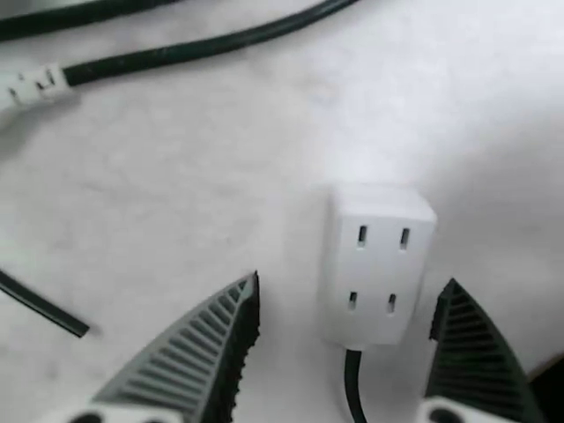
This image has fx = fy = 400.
What distance is the boxy white socket at column 379, row 256 from the camera at (millimeters)?
Answer: 119 mm
How far are the table at column 176, row 175 and the boxy white socket at column 379, row 256 from each other (millimeters)?
Answer: 66 mm
So how far away from us is the table at column 176, row 175 in this picture (millimeters)?
Answer: 123 mm
